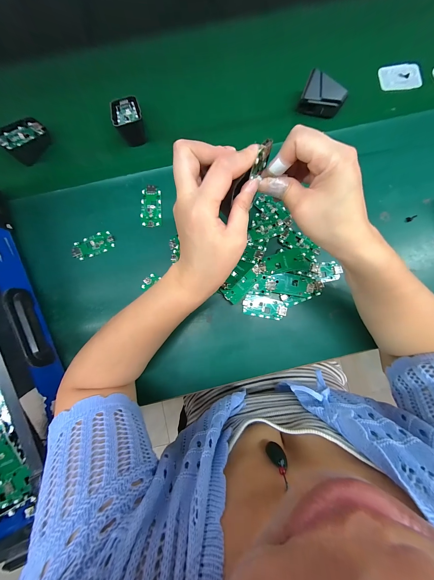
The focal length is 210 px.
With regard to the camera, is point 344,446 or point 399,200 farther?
point 399,200

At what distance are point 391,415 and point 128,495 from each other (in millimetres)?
262

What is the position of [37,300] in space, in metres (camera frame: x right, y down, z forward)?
(-0.259, 0.015, 0.302)

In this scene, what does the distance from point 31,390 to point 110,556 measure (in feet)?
0.636

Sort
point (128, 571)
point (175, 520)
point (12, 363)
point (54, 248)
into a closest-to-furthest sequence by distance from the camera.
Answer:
1. point (128, 571)
2. point (175, 520)
3. point (12, 363)
4. point (54, 248)

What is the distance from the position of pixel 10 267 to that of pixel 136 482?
1.014ft

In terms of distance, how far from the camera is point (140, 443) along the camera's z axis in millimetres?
193

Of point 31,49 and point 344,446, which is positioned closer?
point 344,446

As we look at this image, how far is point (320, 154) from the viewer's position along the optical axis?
0.514 feet

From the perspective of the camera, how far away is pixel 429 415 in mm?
196

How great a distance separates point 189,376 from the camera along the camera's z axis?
0.313 meters

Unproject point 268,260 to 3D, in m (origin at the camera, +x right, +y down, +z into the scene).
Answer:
(0.078, -0.045, 0.314)

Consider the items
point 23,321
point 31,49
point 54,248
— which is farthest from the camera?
point 31,49

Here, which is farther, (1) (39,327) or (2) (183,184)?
(1) (39,327)

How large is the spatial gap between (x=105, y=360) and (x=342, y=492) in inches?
8.38

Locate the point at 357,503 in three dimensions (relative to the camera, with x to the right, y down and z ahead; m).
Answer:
(0.046, 0.069, 0.068)

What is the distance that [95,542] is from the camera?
0.429 ft

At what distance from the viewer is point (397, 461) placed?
16.7cm

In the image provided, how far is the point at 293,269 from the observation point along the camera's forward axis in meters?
0.305

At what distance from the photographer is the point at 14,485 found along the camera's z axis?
0.256 metres

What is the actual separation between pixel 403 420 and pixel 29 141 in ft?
1.991

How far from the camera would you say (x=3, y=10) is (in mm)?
697

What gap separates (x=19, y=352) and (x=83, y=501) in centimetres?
18.2
